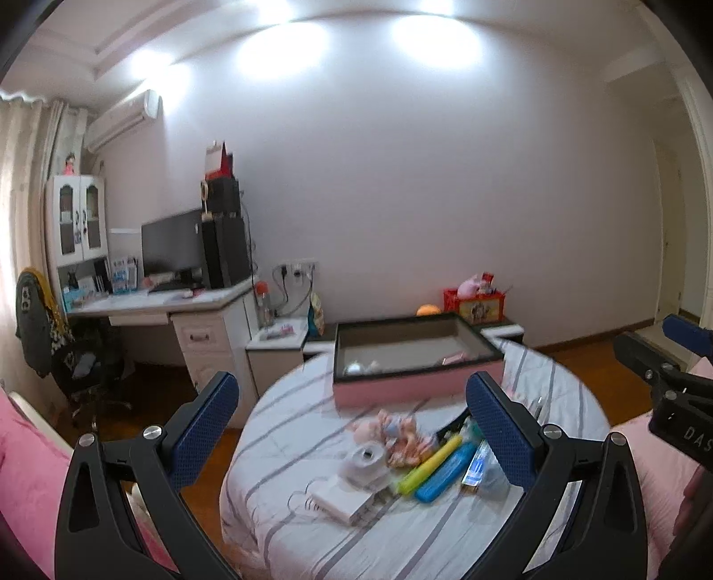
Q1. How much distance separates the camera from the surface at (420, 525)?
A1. Around 0.18 metres

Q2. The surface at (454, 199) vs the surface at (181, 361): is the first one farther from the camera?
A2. No

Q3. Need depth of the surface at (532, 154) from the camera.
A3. Around 1.36 metres

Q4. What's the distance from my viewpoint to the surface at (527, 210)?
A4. Around 1.46 metres

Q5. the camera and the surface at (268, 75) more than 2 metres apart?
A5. No

